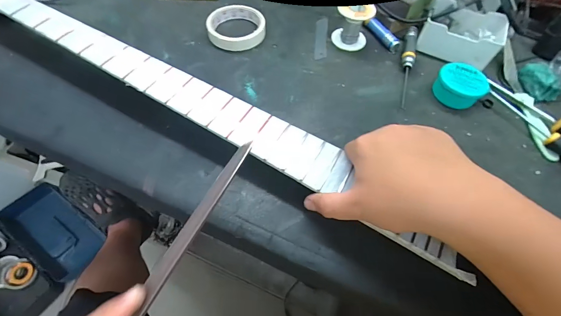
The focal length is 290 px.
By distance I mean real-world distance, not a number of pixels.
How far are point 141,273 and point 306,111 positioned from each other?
1.902 feet

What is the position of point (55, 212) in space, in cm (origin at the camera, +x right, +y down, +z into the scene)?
(-81.4, 19.8, 104.7)

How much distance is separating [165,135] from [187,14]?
0.249 metres

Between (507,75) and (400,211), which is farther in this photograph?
(507,75)

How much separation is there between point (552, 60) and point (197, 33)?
0.553 metres

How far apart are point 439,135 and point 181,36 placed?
0.397 meters

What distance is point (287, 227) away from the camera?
30.7 cm

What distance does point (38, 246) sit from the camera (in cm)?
97.3

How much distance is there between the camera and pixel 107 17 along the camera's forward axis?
0.471 metres

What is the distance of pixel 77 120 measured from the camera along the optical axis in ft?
1.213

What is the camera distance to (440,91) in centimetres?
40.3

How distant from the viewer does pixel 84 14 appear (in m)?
0.467

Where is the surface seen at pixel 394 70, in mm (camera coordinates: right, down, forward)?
(167, -128, 427)

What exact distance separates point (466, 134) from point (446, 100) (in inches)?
2.15

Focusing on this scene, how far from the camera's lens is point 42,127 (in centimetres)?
37.2

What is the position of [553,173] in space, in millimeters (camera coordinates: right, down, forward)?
(332, 19, 353)

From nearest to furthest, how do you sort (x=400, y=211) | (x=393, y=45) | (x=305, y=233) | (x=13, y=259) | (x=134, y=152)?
1. (x=400, y=211)
2. (x=305, y=233)
3. (x=134, y=152)
4. (x=393, y=45)
5. (x=13, y=259)

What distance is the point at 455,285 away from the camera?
279 millimetres

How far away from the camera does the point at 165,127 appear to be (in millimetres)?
352

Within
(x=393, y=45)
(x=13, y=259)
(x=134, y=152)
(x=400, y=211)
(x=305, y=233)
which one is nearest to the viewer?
(x=400, y=211)

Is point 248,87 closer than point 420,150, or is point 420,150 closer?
point 420,150

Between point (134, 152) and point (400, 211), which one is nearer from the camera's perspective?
point (400, 211)

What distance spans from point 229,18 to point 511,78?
445 mm
